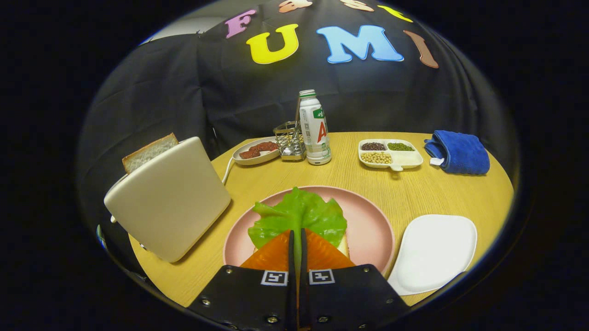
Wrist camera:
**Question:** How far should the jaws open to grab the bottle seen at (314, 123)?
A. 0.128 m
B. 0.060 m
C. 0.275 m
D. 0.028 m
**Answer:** B

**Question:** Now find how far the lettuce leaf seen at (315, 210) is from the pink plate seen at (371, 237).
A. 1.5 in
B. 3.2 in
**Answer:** B

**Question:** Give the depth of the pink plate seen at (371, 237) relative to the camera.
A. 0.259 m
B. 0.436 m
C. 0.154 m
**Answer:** C

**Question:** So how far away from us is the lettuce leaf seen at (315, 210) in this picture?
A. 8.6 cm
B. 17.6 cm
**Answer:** B

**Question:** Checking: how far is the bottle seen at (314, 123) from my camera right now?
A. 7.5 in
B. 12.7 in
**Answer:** B

